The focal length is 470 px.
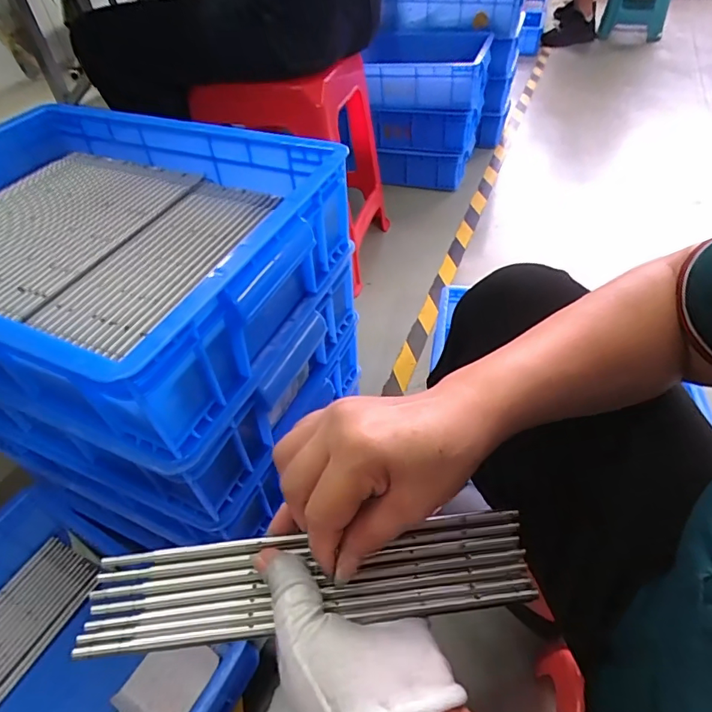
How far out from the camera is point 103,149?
54.1cm

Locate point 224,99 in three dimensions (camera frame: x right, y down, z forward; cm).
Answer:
(-23.0, -44.7, 82.7)

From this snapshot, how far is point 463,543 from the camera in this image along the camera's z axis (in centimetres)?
29.5

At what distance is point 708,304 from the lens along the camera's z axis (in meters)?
0.278

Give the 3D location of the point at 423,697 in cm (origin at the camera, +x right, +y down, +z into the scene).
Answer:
(3.0, 15.3, 21.3)

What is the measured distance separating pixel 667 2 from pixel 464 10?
49.36 inches

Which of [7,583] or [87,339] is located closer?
[87,339]

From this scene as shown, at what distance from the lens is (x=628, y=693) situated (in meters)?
0.283

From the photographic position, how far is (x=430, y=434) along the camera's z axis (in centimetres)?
24.8

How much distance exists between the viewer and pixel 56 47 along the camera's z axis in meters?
1.882

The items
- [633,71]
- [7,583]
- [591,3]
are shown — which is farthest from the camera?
[591,3]

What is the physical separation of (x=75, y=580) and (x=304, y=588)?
1.976 ft

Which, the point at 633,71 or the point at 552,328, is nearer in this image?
the point at 552,328

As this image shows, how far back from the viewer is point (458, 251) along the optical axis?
1.193 metres

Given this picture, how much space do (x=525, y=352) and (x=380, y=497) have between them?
0.446 feet

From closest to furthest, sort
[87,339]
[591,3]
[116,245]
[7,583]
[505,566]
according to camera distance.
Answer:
[505,566] → [87,339] → [116,245] → [7,583] → [591,3]

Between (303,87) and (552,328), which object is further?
(303,87)

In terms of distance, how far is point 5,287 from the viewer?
39.7 cm

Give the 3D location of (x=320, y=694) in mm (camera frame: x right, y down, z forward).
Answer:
(-16, 150, 211)

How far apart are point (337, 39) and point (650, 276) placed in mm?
720

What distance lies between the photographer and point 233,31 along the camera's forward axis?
75.5 cm

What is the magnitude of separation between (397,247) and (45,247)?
0.881 metres

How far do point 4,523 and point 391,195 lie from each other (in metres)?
1.161
